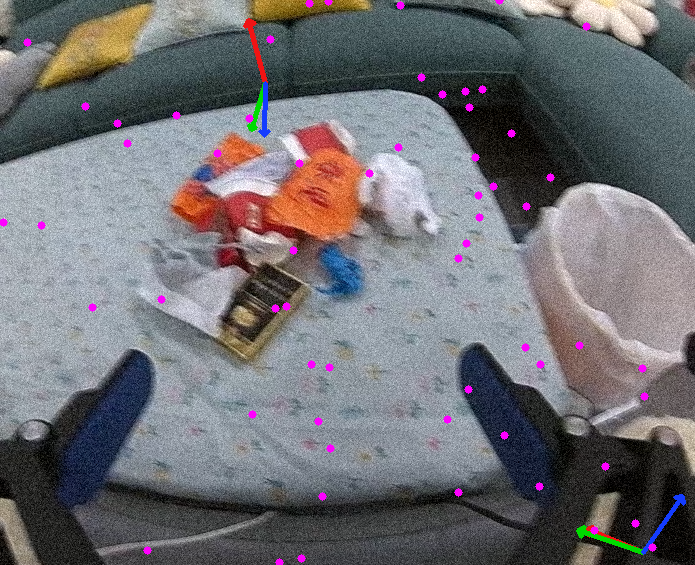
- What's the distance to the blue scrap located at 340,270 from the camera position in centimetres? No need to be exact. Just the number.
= 35
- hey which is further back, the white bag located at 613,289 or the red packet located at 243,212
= white bag
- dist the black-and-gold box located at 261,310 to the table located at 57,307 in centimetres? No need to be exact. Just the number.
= 27
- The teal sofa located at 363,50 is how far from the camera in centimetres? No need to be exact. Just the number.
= 87
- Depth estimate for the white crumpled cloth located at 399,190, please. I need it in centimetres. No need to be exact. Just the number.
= 38
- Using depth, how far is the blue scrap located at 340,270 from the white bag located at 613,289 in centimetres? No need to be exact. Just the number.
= 43
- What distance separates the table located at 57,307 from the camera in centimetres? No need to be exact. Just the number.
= 35
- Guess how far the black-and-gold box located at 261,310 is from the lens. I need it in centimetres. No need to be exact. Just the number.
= 34
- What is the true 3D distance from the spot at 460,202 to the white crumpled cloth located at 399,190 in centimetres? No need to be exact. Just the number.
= 9
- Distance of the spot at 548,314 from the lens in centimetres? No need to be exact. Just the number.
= 34
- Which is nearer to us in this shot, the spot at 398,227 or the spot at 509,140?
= spot at 398,227
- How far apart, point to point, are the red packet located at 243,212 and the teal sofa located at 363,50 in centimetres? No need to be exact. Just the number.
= 76
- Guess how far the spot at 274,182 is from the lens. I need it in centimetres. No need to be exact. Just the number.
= 44
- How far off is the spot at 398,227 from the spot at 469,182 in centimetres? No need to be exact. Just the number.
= 13
